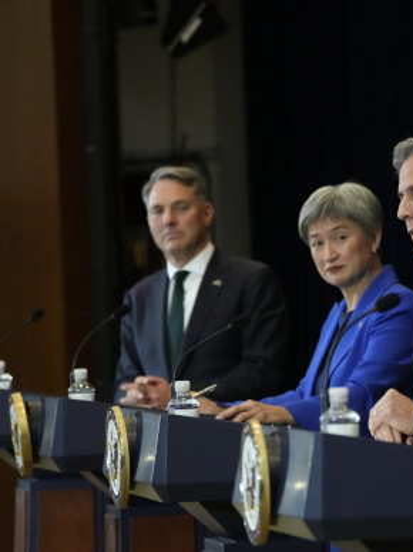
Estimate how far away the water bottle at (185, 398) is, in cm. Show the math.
Opposite edges: (183, 380), (183, 416)
Physical span across the line of sight ≈ 8.8 cm
Span in pixels = 416 - 380 = 36 px
Focal length ≈ 2630 px
Distance from the camera = focal length * physical span / span in pixels = 2630 * 8.8 / 36 = 642.9 cm
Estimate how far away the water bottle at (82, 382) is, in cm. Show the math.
Opposite edges: (81, 368), (81, 400)
Physical span across the line of sight ≈ 9.6 cm
Span in pixels = 400 - 368 = 32 px
Distance from the camera = focal length * physical span / span in pixels = 2630 * 9.6 / 32 = 789.0 cm
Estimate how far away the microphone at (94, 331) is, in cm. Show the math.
Opposite edges: (128, 304), (70, 368)
Physical span across the line of sight ≈ 25.9 cm
Span in pixels = sqrt((128 - 70)^2 + (368 - 304)^2) = 86 px
Distance from the camera = focal length * physical span / span in pixels = 2630 * 25.9 / 86 = 792.1 cm
